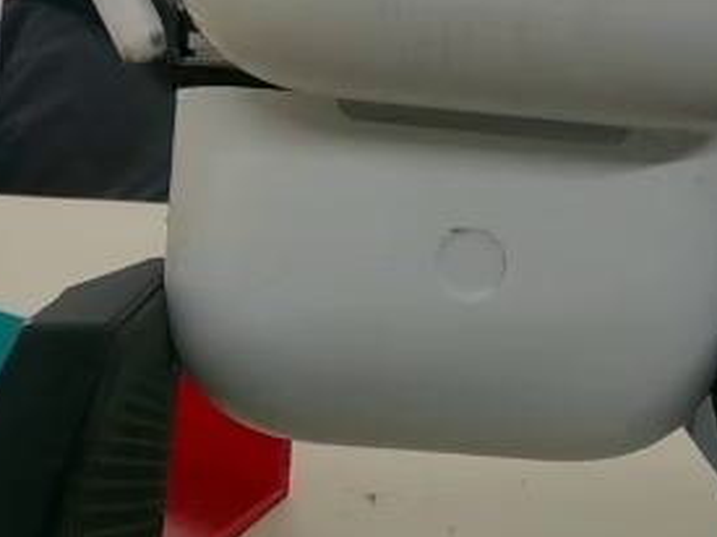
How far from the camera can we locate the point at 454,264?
0.086 metres

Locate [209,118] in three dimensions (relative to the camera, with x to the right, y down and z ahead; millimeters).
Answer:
(-13, -13, 88)

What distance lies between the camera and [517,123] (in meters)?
0.086

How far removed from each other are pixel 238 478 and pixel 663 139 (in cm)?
30.5

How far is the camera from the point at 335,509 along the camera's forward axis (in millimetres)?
371

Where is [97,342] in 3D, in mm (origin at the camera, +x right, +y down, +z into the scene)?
(-20, 6, 78)

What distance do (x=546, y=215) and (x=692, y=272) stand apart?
0.044ft

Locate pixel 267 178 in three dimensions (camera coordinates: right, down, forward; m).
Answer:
(-0.008, -0.007, 0.086)

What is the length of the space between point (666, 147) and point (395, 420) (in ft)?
0.107

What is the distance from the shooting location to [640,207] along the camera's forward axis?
8.5cm

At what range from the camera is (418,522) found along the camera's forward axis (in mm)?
369

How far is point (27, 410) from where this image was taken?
0.071 meters

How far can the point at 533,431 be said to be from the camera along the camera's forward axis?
89mm

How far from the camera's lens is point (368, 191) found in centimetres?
8.5

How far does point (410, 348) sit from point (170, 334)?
0.072 feet

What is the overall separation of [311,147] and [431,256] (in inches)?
0.53

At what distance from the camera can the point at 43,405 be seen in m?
0.072
